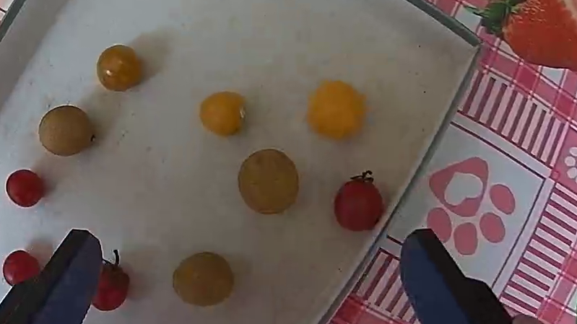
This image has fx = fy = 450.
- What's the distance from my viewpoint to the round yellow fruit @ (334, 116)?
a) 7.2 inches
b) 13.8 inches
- a
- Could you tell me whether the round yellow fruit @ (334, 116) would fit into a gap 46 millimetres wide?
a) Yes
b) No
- a
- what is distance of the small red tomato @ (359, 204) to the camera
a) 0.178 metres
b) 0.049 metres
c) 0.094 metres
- a
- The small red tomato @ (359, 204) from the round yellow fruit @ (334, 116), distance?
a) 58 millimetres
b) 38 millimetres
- b
